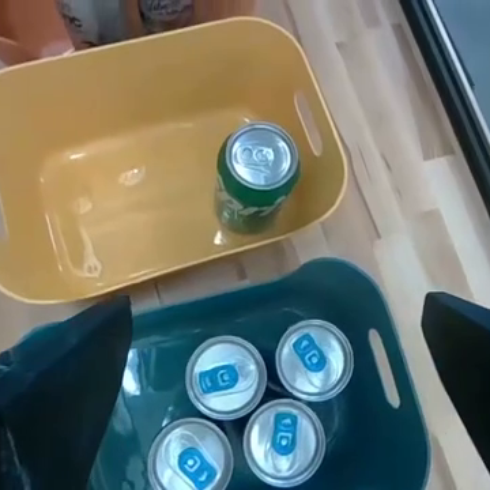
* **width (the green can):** 5.8 cm
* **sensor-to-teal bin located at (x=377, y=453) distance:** 34.7 cm
